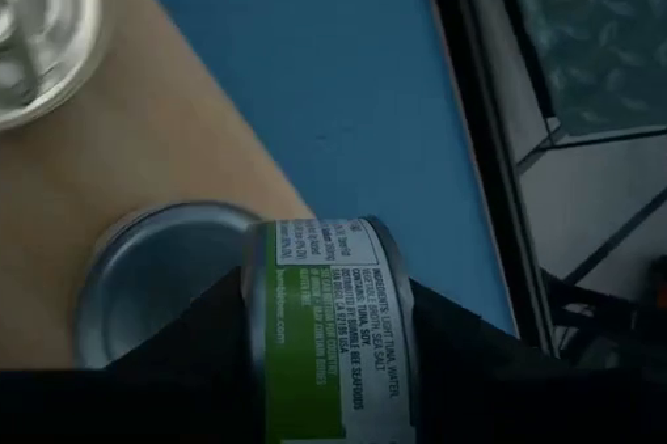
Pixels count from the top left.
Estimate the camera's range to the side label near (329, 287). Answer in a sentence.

The side label near (329, 287) sits 8.2 centimetres from the camera.

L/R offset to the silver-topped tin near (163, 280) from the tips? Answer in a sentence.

The lateral move that lines the hand up with the silver-topped tin near (163, 280) is 4.7 centimetres to the left.

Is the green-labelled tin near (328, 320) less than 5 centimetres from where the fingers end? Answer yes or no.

Yes.

